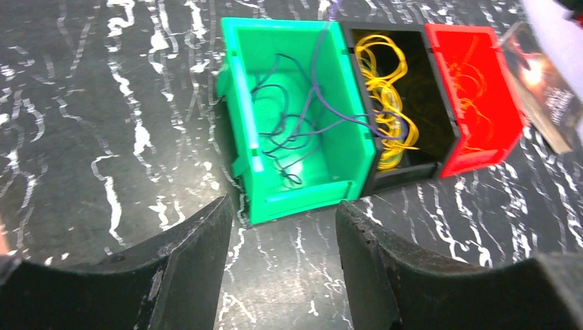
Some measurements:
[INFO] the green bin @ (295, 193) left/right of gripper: Right
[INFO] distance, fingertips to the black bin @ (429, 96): 28.4 cm
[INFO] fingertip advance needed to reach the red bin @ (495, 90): 24.9 cm
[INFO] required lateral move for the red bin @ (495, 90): Right
